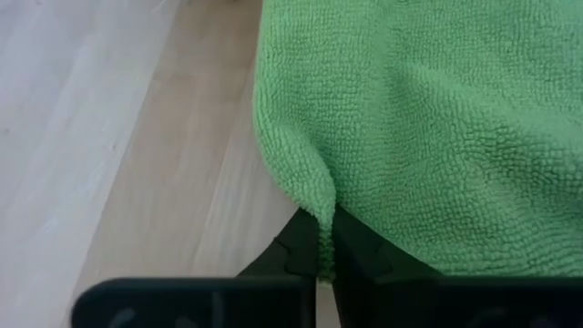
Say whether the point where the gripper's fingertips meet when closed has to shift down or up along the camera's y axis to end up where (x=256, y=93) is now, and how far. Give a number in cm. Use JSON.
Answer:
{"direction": "up", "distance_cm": 4.7}

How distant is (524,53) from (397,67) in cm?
5.0

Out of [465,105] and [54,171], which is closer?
[465,105]

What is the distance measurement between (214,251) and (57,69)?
0.125 meters

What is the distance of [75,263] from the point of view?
12.0cm

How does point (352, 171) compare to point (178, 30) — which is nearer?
point (352, 171)

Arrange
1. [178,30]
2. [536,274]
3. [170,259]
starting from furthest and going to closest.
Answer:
[178,30] > [170,259] > [536,274]

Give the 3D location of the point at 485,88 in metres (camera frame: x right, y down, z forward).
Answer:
(0.074, -0.030, 0.113)

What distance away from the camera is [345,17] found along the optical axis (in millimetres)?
118

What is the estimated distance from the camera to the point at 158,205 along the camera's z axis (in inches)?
4.80

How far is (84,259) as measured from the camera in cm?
12.0

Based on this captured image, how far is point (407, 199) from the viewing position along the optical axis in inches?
4.13

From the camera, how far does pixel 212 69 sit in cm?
13.6

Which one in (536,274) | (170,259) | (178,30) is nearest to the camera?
(536,274)

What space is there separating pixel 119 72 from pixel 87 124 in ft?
0.096

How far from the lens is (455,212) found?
0.327 feet

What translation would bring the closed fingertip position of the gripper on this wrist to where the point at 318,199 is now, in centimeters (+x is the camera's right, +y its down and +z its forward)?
(-0.2, -0.8, -1.3)

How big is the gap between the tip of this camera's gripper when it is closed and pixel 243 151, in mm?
43

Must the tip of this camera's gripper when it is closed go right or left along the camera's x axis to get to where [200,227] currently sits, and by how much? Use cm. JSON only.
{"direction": "left", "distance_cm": 4.7}

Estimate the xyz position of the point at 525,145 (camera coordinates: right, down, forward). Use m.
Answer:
(0.079, -0.007, 0.100)

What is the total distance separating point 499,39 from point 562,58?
0.023m

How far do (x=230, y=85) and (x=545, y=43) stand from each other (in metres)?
0.129

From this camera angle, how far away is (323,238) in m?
0.092

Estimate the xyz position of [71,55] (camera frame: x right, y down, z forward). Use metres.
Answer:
(-0.114, -0.057, 0.149)

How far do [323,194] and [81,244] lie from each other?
104 millimetres

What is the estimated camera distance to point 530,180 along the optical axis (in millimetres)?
100

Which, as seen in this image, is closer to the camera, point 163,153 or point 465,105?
point 465,105
